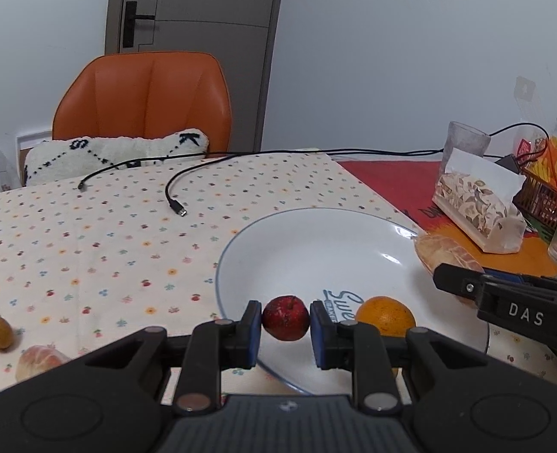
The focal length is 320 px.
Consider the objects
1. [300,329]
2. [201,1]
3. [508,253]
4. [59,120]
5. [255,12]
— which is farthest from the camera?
[255,12]

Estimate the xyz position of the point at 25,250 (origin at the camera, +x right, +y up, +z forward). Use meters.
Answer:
(-0.259, -0.023, 0.250)

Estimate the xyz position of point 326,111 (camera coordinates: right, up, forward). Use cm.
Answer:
(20.2, 48.7, 128.7)

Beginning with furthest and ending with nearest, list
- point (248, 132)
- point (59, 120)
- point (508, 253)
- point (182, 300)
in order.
point (248, 132) → point (59, 120) → point (508, 253) → point (182, 300)

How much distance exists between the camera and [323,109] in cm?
130.0

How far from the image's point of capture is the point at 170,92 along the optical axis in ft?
2.394

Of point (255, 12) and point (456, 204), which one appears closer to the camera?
point (456, 204)

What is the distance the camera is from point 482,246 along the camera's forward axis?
1.155ft

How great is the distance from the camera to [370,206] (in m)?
0.412

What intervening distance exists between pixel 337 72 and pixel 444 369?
130.9 centimetres

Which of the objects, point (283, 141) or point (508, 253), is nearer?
point (508, 253)

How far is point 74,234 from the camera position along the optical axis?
28.4 centimetres

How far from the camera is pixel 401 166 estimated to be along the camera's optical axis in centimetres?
58.6

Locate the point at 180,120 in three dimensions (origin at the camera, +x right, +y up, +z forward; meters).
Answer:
(-0.248, 0.267, 0.746)

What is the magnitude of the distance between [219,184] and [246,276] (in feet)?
0.687

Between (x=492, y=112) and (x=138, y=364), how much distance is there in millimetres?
905

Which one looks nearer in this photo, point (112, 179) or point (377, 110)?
point (112, 179)

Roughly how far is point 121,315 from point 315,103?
4.328 feet

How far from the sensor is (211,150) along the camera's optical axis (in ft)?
2.353

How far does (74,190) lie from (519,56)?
38.07 inches

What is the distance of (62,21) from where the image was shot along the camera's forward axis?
3.261 ft

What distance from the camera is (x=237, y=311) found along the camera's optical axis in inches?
7.70

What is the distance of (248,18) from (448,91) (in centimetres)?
116.1
